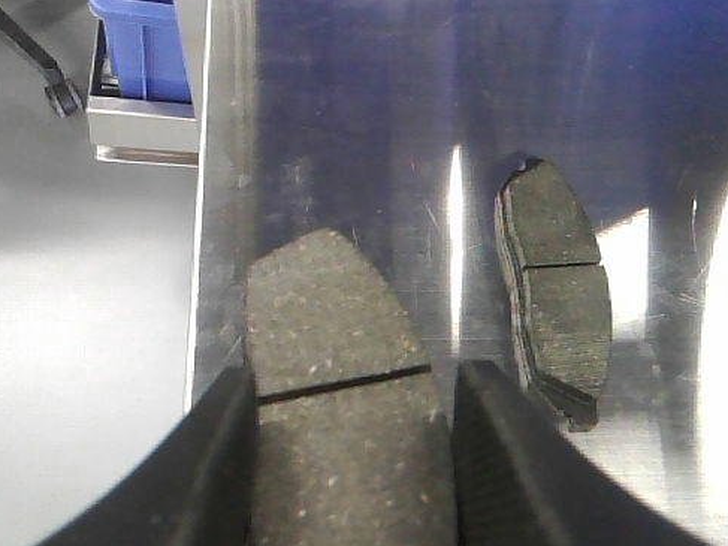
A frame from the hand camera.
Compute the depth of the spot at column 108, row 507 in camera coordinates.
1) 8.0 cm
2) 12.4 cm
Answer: 1
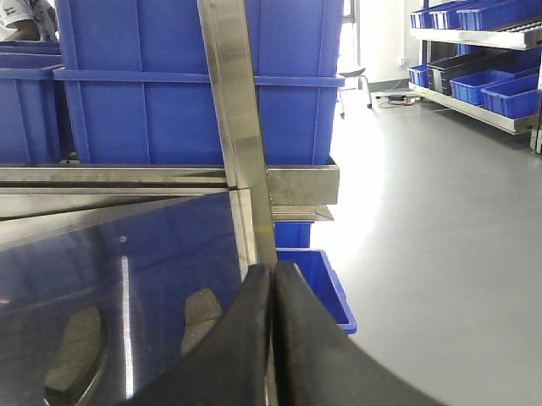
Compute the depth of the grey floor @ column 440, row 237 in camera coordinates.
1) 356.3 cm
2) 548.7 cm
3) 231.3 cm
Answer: 3
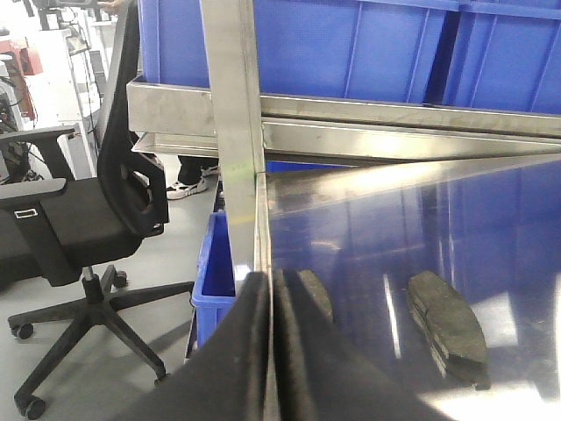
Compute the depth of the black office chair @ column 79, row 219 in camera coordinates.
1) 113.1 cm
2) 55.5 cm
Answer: 1
